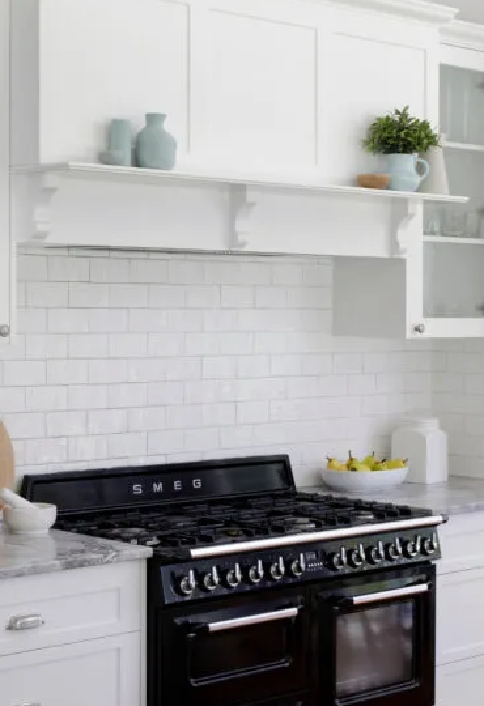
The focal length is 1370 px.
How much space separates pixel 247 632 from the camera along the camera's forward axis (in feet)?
12.7

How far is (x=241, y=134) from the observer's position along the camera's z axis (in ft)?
14.0

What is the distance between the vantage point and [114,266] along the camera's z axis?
175 inches

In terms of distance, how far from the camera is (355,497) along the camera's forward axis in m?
4.91

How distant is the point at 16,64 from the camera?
3.83 m

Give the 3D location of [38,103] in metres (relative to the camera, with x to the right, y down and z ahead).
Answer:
(-0.56, -0.69, 3.79)

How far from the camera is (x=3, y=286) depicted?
3.83 metres

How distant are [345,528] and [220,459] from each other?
74 centimetres

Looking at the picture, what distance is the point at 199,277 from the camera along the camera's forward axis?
186 inches

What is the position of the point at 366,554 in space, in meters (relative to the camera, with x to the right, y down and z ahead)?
(0.38, 0.62, 4.21)

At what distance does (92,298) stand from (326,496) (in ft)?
3.64

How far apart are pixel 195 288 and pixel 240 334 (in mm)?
264

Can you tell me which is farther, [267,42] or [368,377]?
[368,377]

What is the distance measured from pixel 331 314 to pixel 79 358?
119cm

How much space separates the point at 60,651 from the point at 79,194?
130cm

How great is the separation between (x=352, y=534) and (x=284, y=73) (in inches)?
58.0

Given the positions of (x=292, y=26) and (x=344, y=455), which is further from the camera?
(x=344, y=455)

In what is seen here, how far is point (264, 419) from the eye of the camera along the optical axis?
16.2ft

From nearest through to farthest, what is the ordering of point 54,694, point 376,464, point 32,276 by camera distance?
point 54,694, point 32,276, point 376,464

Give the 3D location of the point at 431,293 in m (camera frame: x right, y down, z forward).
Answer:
(0.69, -0.22, 5.07)

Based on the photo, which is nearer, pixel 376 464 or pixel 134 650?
pixel 134 650

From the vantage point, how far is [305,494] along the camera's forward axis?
15.9 feet

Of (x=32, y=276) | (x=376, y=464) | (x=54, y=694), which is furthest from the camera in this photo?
(x=376, y=464)
